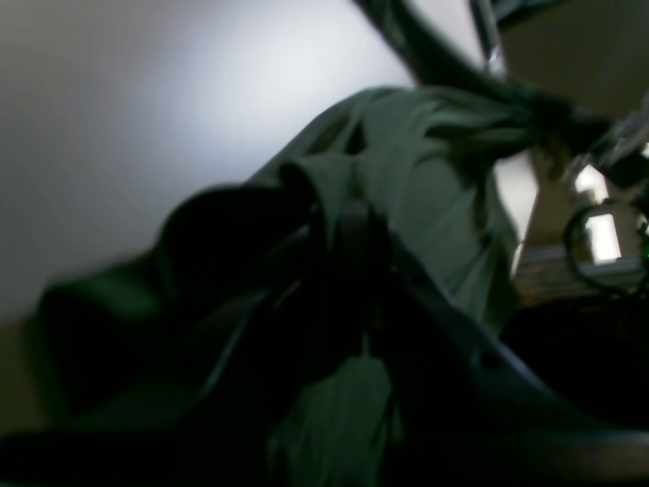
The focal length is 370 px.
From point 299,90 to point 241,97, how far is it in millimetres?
48

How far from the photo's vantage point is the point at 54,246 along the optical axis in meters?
0.111

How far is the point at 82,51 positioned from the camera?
0.128 metres

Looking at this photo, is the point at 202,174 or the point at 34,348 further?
the point at 202,174

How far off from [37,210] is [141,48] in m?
0.076

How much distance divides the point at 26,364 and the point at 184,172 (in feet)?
0.265

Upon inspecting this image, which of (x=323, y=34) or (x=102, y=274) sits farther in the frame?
(x=323, y=34)

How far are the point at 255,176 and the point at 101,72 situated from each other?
7.0 centimetres

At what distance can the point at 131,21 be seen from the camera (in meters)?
0.144

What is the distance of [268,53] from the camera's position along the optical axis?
0.203 metres

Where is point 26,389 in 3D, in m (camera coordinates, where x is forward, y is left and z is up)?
(0.100, 0.079, -0.039)

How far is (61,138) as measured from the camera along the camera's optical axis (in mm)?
118

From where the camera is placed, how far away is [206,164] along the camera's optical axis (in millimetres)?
158

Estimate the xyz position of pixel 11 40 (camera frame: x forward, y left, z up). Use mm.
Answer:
(112, 92, 60)

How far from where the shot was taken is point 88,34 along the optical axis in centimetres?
13.0

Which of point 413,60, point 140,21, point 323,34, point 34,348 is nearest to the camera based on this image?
point 34,348

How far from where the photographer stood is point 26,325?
10.3cm

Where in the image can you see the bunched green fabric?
(430, 175)
